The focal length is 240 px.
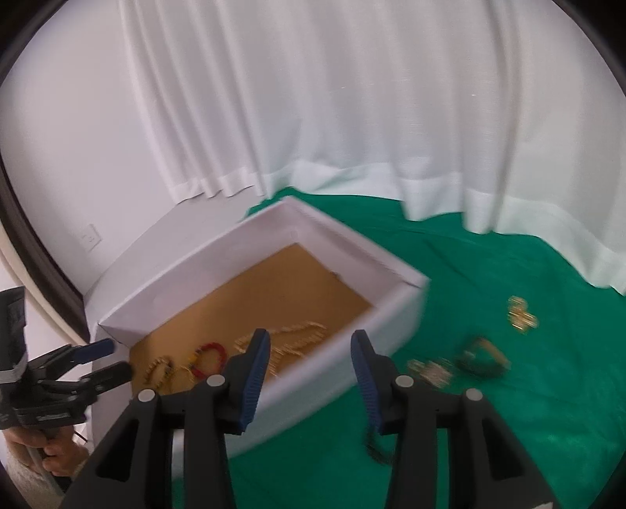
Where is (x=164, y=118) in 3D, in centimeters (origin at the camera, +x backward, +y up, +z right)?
(-69.1, 60.4, -57.9)

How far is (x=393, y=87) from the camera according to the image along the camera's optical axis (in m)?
0.35

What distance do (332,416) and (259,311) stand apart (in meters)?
0.21

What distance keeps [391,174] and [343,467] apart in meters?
0.56

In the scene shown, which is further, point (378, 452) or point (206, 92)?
point (206, 92)

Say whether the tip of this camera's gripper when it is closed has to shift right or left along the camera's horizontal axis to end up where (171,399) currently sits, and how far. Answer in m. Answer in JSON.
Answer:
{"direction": "left", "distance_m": 0.050}

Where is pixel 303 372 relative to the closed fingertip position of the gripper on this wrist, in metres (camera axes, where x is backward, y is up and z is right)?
(-0.071, -0.054, -0.007)

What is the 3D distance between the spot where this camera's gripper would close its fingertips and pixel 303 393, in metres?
0.12

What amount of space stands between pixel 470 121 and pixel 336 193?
38.5 cm

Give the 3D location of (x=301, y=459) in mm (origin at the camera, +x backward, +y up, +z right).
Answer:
(-216, -219, -9)

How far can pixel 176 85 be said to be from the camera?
22.18 inches

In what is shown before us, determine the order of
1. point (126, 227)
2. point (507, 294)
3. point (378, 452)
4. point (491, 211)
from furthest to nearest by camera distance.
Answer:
point (126, 227)
point (491, 211)
point (507, 294)
point (378, 452)

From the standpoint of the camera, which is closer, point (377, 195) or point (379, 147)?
point (379, 147)

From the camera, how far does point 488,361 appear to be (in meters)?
0.23

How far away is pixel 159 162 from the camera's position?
33.23 inches

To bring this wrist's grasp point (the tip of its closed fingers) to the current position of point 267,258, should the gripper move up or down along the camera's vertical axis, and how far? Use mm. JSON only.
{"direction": "up", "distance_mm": 61}

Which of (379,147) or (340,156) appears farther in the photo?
(340,156)

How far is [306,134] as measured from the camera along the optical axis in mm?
566

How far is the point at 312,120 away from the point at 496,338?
1.964ft

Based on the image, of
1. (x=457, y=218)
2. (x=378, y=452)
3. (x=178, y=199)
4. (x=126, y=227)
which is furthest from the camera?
(x=178, y=199)

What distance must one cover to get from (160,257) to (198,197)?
0.41 meters

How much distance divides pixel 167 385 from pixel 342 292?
1.088 feet

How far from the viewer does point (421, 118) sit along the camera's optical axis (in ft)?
1.18

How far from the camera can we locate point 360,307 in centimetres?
35.0

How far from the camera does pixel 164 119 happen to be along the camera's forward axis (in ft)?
2.27

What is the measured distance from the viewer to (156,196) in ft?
2.92

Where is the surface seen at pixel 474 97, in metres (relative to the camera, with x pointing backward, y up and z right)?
(-0.266, 0.305, 0.292)
